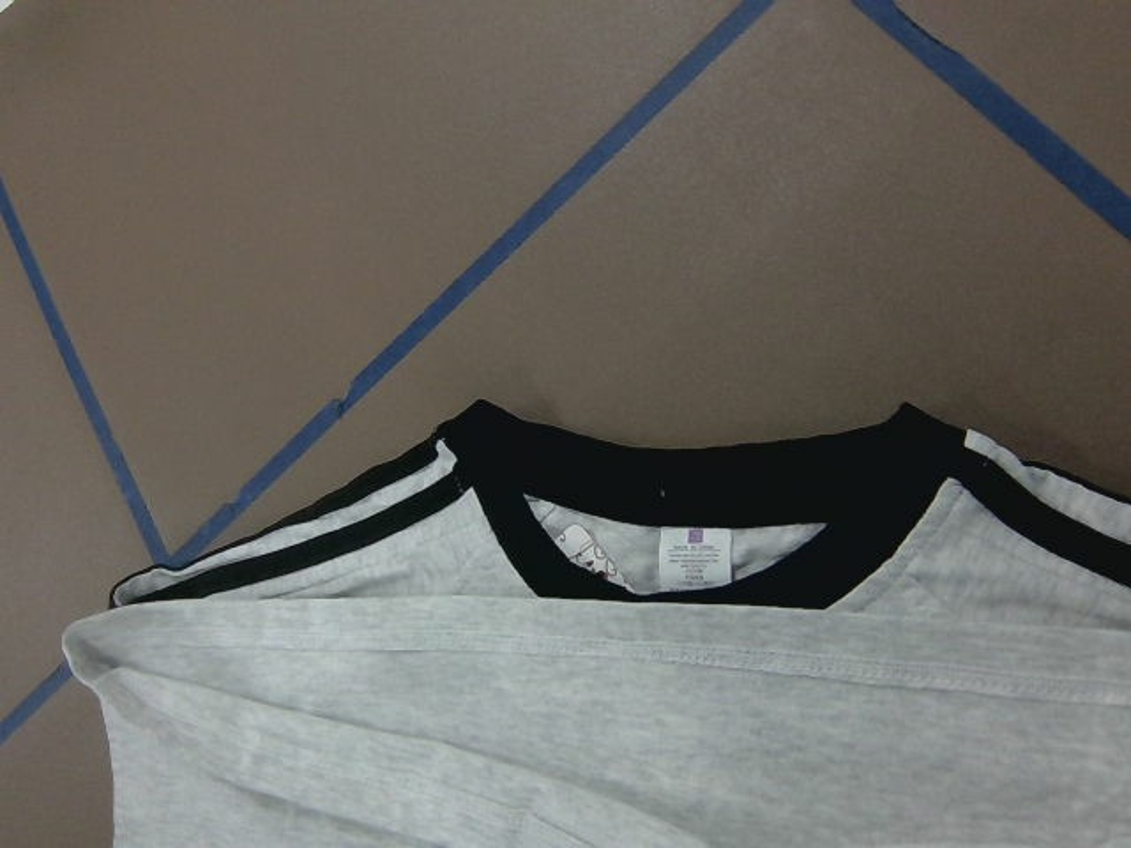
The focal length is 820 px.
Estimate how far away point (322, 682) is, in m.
0.346
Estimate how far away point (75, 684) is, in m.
0.413
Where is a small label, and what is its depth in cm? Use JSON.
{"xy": [693, 552], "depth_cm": 29.0}
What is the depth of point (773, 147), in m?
0.302
